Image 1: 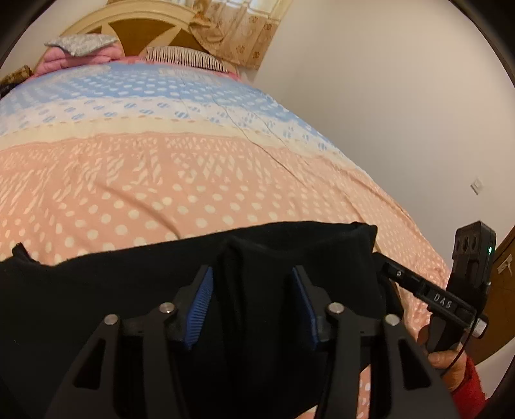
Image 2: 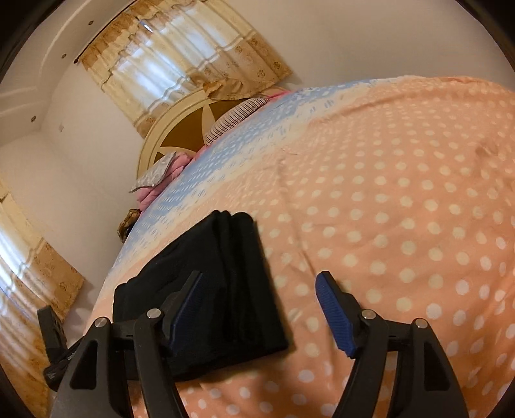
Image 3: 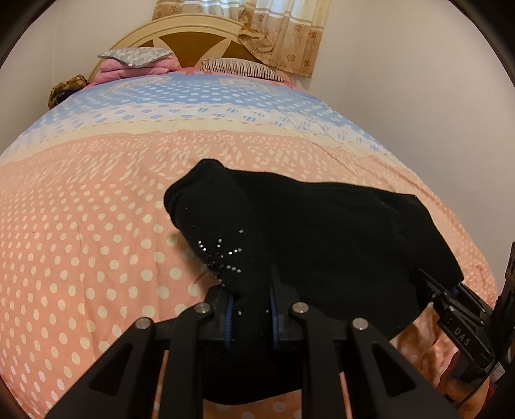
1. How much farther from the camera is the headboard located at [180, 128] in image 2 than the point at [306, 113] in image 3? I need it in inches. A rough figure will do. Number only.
40
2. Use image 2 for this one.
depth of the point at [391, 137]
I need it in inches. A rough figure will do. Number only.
6
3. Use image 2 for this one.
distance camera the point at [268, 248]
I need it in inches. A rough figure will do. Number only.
7
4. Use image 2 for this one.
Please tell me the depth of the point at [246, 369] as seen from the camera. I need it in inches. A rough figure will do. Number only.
5
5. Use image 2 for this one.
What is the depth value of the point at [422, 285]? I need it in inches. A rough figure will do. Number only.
3
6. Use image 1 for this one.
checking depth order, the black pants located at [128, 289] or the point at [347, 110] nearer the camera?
black pants located at [128, 289]
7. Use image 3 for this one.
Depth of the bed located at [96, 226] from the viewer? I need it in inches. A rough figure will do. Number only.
6
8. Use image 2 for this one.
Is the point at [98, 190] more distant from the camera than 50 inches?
yes
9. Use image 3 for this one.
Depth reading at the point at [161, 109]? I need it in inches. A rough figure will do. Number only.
16
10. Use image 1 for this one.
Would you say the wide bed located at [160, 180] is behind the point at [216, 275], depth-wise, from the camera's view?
yes
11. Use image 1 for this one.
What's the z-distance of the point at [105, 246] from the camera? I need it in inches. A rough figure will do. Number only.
5
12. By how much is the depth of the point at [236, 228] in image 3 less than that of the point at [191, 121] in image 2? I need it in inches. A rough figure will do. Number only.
59
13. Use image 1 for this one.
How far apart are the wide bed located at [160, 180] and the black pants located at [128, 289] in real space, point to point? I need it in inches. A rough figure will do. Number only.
5
